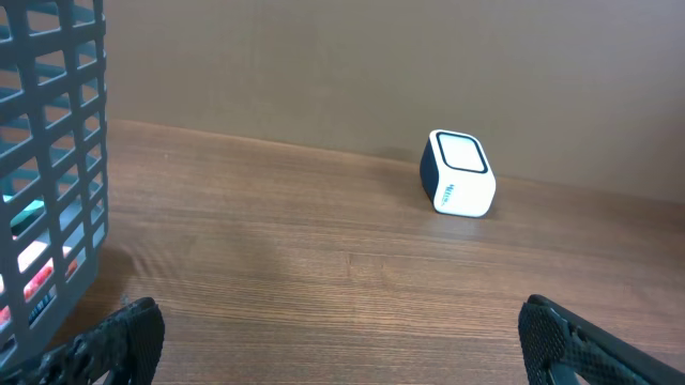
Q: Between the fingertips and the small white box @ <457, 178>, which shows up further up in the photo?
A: the small white box @ <457, 178>
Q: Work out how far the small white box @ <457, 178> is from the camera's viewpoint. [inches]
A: about 19.1 inches
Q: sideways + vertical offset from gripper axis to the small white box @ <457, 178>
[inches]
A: right 6.3 inches and down 4.8 inches
